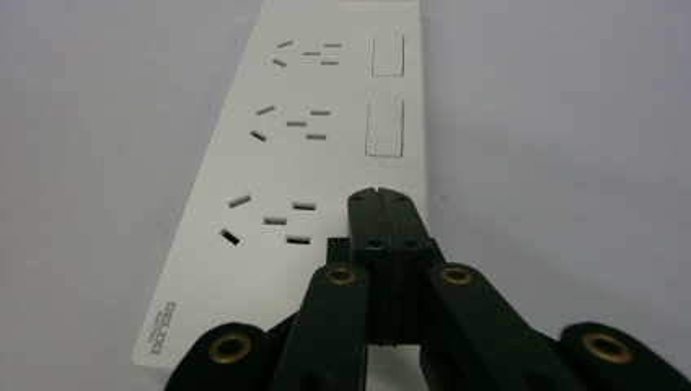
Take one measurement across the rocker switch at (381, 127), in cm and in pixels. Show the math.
Actual size ≈ 1.4 cm
Edge pixels: (367, 127), (403, 127)
Size in pixels = 403 - 367 = 36 px
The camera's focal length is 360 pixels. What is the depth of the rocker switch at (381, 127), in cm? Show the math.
Depth = focal length * actual size / size in pixels = 360 * 1.4 / 36 = 14.0 cm
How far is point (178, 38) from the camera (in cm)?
21.8
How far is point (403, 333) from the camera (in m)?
0.079
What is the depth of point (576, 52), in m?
0.191
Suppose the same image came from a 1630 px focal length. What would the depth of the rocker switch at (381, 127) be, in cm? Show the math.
Depth = focal length * actual size / size in pixels = 1630 * 1.4 / 36 = 63.4 cm
